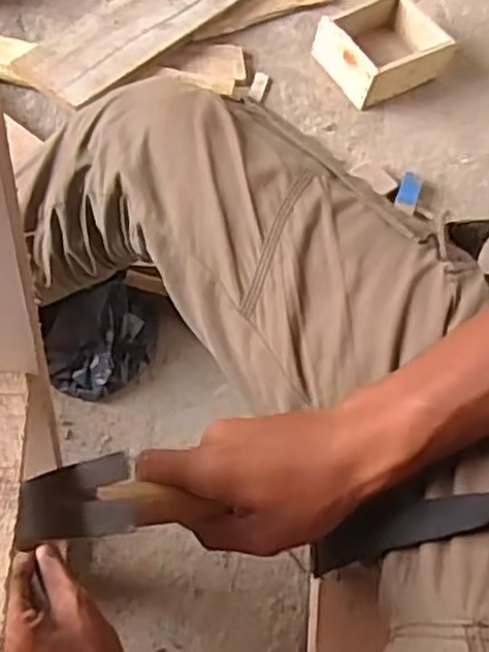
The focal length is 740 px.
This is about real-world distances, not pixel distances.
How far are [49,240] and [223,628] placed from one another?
0.383m

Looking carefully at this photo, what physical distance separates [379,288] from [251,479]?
5.97 inches

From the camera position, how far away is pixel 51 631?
0.432 m

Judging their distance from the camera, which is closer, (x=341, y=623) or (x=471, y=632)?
(x=471, y=632)

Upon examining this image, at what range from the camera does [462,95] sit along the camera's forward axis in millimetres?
1050

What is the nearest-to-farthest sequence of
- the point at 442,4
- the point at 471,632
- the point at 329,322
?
the point at 471,632, the point at 329,322, the point at 442,4

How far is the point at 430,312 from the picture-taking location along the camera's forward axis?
0.481 metres

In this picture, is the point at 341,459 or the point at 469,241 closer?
the point at 341,459

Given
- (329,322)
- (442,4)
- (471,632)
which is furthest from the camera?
(442,4)

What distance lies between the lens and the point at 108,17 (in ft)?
3.206

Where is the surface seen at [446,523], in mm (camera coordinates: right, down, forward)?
(104, 104, 426)

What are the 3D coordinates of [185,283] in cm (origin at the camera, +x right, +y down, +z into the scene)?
(-4.6, -3.3, 55.0)

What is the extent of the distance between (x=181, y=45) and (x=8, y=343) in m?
0.724

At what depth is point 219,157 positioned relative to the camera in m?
0.524

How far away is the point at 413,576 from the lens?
44.2cm

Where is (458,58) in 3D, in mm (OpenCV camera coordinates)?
(299, -384, 1081)

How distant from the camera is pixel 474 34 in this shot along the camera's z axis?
1.109 m

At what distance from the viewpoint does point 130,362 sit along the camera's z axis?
0.776m

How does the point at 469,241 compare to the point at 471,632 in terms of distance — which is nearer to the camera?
the point at 471,632

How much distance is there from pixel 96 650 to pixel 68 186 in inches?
13.11

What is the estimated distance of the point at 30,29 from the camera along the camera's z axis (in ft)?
3.205

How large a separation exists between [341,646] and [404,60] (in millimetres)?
740

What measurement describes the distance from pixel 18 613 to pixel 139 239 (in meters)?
0.279
